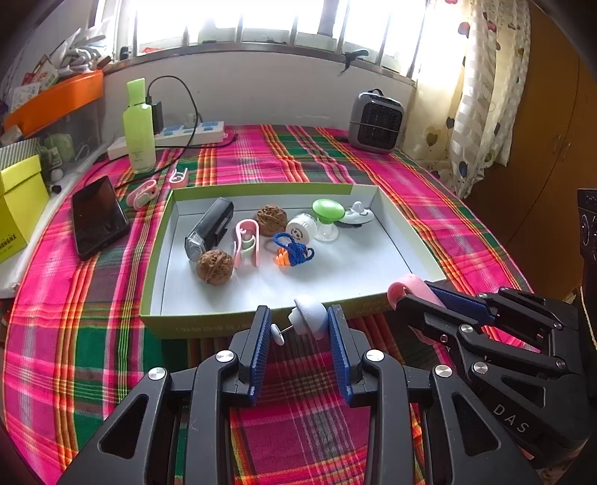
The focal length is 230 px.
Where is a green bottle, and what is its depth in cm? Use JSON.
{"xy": [137, 120], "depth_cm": 23.3}
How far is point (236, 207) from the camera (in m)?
0.242
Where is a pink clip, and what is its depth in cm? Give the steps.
Location: (247, 230)
Edge pixels: (234, 243), (258, 244)
Apparent size = √((258 - 234)² + (244 - 243)²) = 24 px
Physical size ≈ 2.2 cm
Depth = focal length × physical size / apparent size = 230 × 2.2 / 24 = 21.1 cm
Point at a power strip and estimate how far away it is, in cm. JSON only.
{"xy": [210, 132], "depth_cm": 36.8}
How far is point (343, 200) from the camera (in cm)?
27.0
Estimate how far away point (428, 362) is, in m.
0.156
